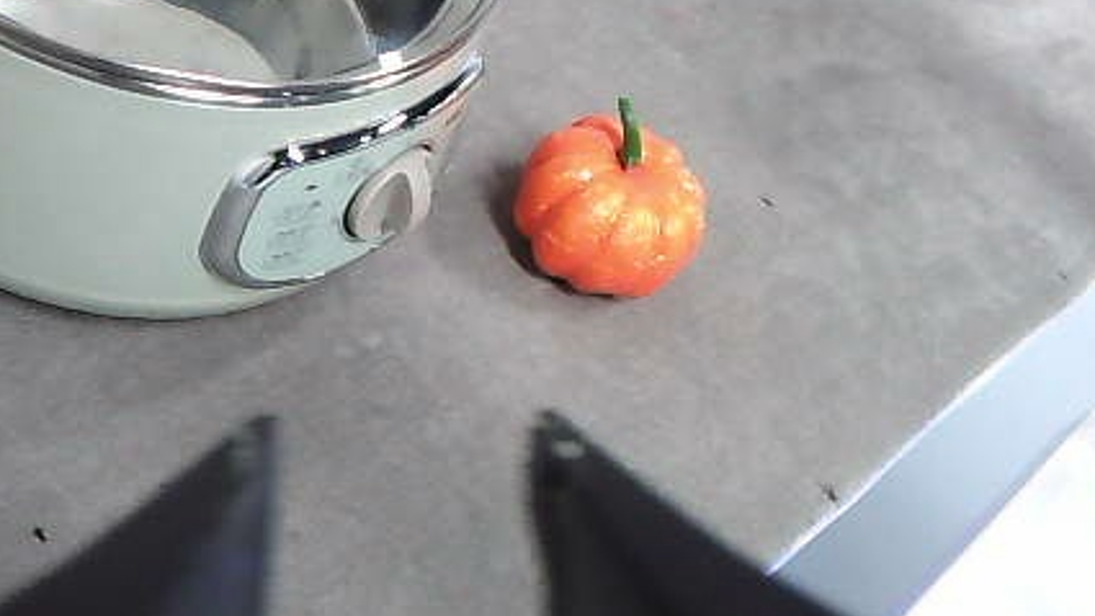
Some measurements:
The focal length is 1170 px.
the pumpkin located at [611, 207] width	8.1 centimetres.
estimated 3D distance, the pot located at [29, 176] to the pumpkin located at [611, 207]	23.6 centimetres.
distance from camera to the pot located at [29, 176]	35.8 centimetres.
